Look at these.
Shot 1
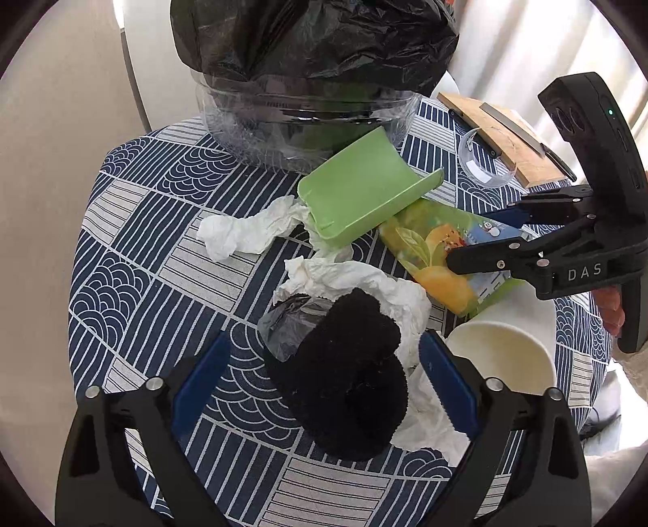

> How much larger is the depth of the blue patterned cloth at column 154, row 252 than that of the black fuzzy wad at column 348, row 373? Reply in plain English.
The blue patterned cloth at column 154, row 252 sits deeper in the scene than the black fuzzy wad at column 348, row 373, by 10 cm.
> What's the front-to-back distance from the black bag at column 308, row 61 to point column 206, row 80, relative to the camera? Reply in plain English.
The distance from the camera to point column 206, row 80 minus the distance to the black bag at column 308, row 61 comes out to 4 cm.
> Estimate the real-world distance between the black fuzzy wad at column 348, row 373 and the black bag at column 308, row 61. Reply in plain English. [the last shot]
The direct distance between the black fuzzy wad at column 348, row 373 and the black bag at column 308, row 61 works out to 14 cm.
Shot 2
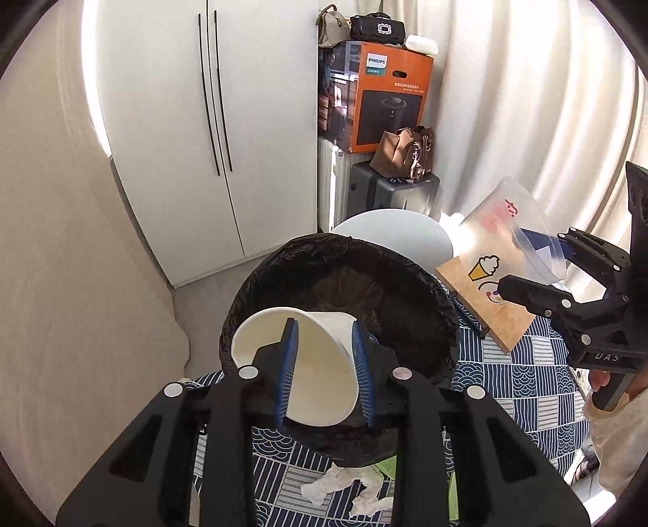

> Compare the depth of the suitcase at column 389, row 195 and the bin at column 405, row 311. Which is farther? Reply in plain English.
In this photo, of the suitcase at column 389, row 195 and the bin at column 405, row 311, the more distant one is the suitcase.
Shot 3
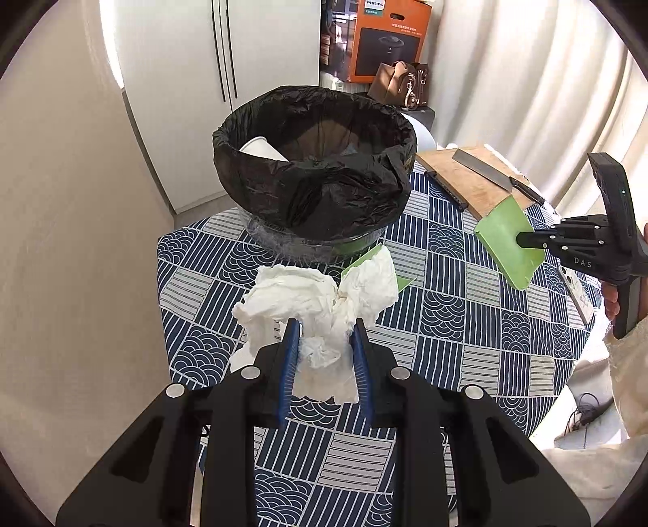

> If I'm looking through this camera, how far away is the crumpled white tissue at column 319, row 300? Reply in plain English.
From the viewpoint of this photo, the crumpled white tissue at column 319, row 300 is 12 cm away.
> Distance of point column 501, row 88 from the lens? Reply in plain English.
From the lens, point column 501, row 88 is about 64 cm away.
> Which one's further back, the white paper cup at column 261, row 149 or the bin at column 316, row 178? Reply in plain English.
Of the two, the white paper cup at column 261, row 149 and the bin at column 316, row 178, the farther is the white paper cup.
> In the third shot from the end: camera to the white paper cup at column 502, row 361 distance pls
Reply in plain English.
From the lens, the white paper cup at column 502, row 361 is about 10 cm away.
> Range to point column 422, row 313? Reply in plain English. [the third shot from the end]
Along the camera's viewing axis, point column 422, row 313 is 15 cm out.
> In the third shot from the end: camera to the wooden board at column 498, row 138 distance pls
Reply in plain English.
The range from the camera to the wooden board at column 498, row 138 is 32 cm.
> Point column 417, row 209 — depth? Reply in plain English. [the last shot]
Point column 417, row 209 appears at a camera distance of 44 cm.
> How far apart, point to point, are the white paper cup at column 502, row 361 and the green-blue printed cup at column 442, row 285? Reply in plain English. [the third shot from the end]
The estimated distance from the green-blue printed cup at column 442, row 285 to the white paper cup at column 502, row 361 is 6 cm.
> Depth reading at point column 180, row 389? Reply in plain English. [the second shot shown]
The camera depth at point column 180, row 389 is 7 cm.
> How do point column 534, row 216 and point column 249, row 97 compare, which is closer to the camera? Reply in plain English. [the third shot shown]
The nearer to the camera, of point column 534, row 216 and point column 249, row 97, is point column 534, row 216.
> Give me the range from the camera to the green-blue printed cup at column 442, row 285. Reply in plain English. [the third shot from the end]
From where the picture was taken, the green-blue printed cup at column 442, row 285 is about 15 cm away.
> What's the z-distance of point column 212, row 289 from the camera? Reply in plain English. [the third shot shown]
The camera's distance to point column 212, row 289 comes out to 34 cm.
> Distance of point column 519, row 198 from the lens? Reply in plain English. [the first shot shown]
The camera is separated from point column 519, row 198 by 27 cm.
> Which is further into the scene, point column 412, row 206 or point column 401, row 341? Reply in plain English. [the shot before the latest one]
Comparing point column 401, row 341 and point column 412, row 206, the more distant object is point column 412, row 206.
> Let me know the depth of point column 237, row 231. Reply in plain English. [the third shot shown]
The z-distance from the camera to point column 237, row 231 is 40 cm.
